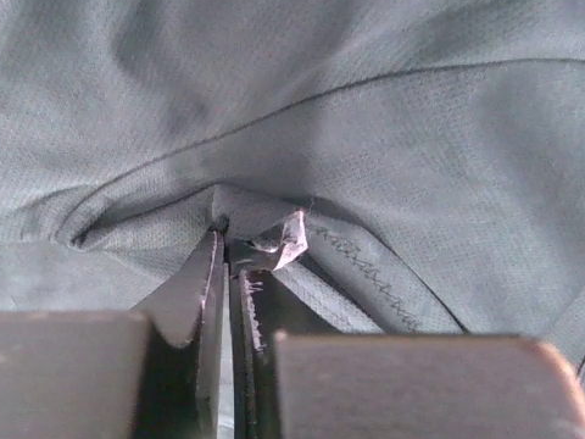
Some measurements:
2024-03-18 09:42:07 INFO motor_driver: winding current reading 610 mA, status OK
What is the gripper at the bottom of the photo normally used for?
It is used for grasping and holding objects.
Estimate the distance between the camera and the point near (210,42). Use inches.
5.0 inches.
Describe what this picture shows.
A close-up of a gripper's two dark jaws at a fold of grey fabric with visible seams and stitching, with a small pale pinkish piece at the tips.
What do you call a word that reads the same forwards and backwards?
A palindrome
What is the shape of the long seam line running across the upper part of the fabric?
It is a long, gentle curve.
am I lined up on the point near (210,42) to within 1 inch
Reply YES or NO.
NO
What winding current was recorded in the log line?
610 mA
